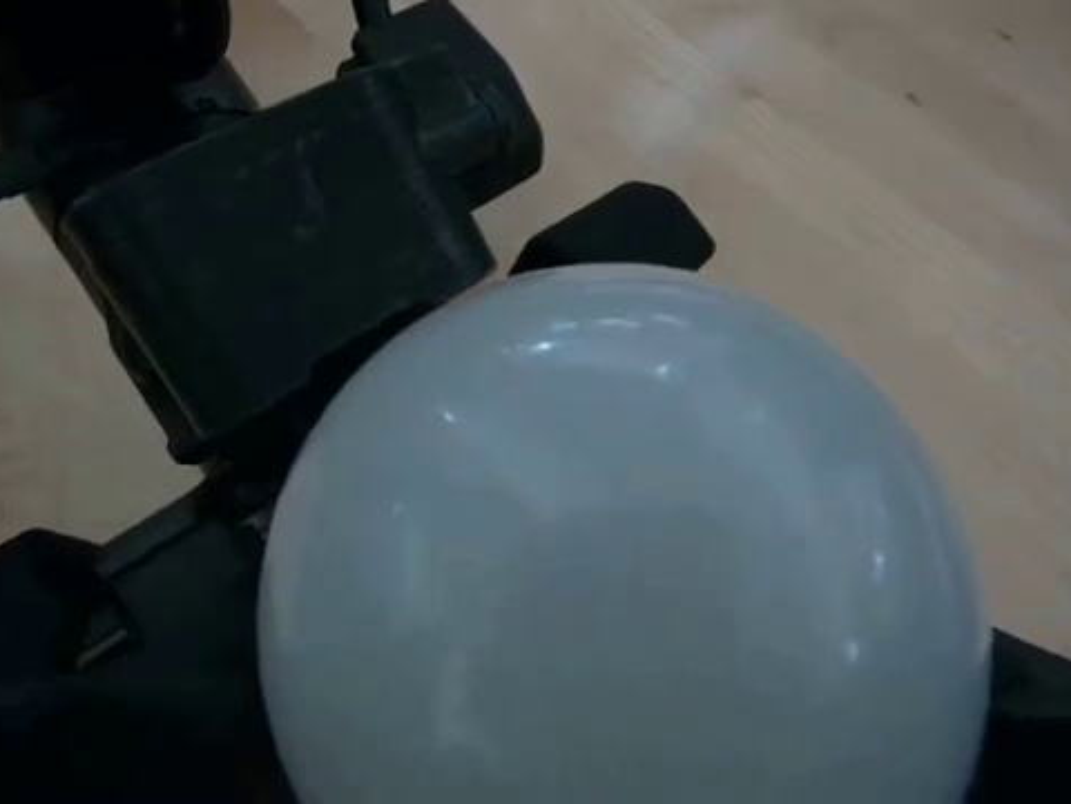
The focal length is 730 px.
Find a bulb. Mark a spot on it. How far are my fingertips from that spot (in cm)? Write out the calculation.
Where the fingertips would meet: at (557, 529), depth ≈ 10.9 cm
Bulb: at (621, 595), depth ≈ 5.3 cm
Ahead = object depth − fingertip depth = 5.3 − 10.9 = -5.6 cm
Right of the fingertips ≈ -0.1 cm
Down from the fingertips ≈ -0.5 cm
Total distance = √(ahead² + right² + down²) = √((-5.6)² + (-0.1)² + (-0.5)²) = 5.6 cm
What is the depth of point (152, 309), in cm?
8.8
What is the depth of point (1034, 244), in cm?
26.2
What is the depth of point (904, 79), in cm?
30.7
